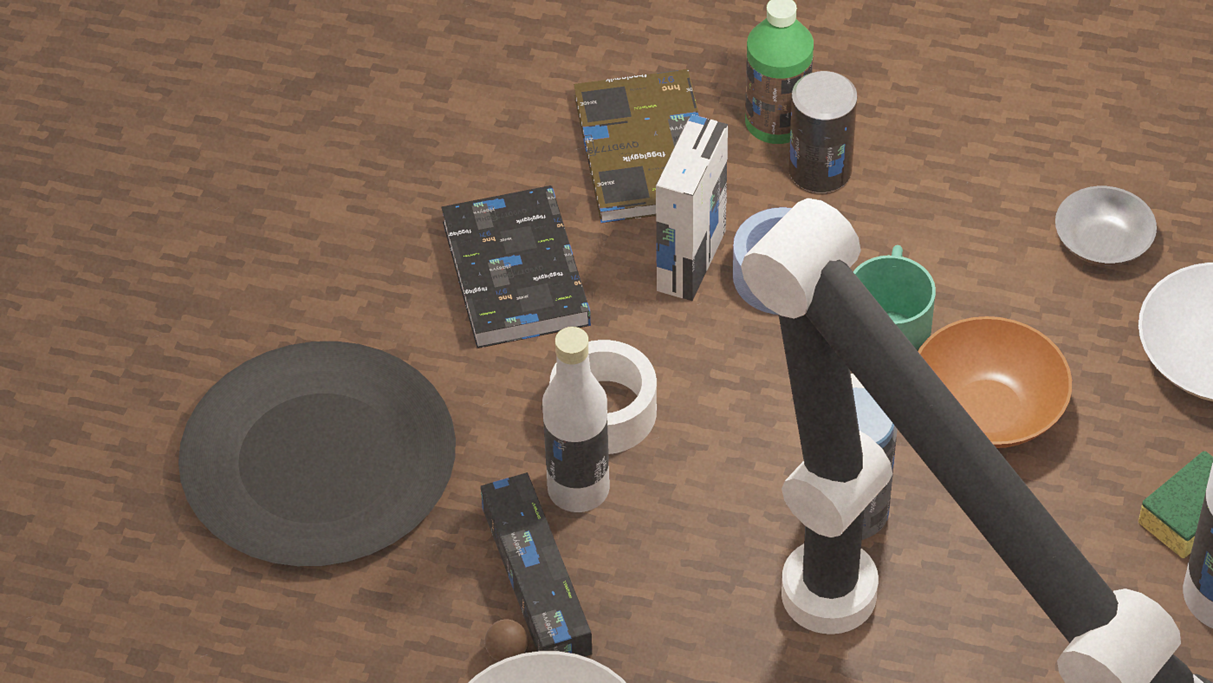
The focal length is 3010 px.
[INFO] the bottle located at [575, 428] camera range: 2.8 metres
